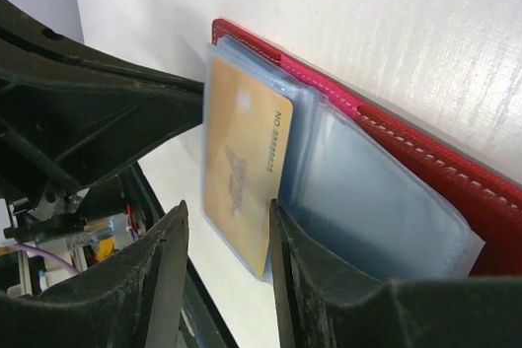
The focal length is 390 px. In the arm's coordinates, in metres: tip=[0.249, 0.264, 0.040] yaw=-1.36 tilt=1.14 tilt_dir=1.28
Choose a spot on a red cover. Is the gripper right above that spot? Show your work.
Red cover: at (514, 222)
Where the gripper would land: (262, 204)
Gap right in the picture ≈ 0.082 m
Gap up in the picture ≈ 0.035 m (as if seen from straight overhead; perspective puts the point's pixel below the landing spot)
Picture right, in the arm's axes = (cos(yaw), sin(yaw)) = (cos(-1.36), sin(-1.36)) = (0.209, -0.978)
Picture up, in the arm's axes = (-sin(yaw), cos(yaw)) = (0.978, 0.209)
Move = gap right * picture right + gap up * picture up = 0.082 * (0.209, -0.978) + 0.035 * (0.978, 0.209) = (0.051, -0.073) m
Target = tip + move = (0.249, 0.264) + (0.051, -0.073) = (0.300, 0.191) m
Length of the move = sqrt(0.051^2 + (-0.073)^2) = 0.089 m
Lined up (within 0.02 m)? 0.089 >= 0.02, so no
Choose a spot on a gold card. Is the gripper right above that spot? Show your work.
Gold card: at (249, 120)
Where the gripper would land: (262, 204)
Gap right in the picture ≈ -0.009 m
Gap up in the picture ≈ 0.033 m
Picture right, in the arm's axes = (cos(yaw), sin(yaw)) = (cos(-1.36), sin(-1.36)) = (0.209, -0.978)
Picture up, in the arm's axes = (-sin(yaw), cos(yaw)) = (0.978, 0.209)
Move = gap right * picture right + gap up * picture up = -0.009 * (0.209, -0.978) + 0.033 * (0.978, 0.209) = (0.030, 0.016) m
Target = tip + move = (0.249, 0.264) + (0.030, 0.016) = (0.279, 0.280) m
Length of the move = sqrt(0.030^2 + 0.016^2) = 0.034 m
Lined up (within 0.02 m)? 0.034 >= 0.02, so no
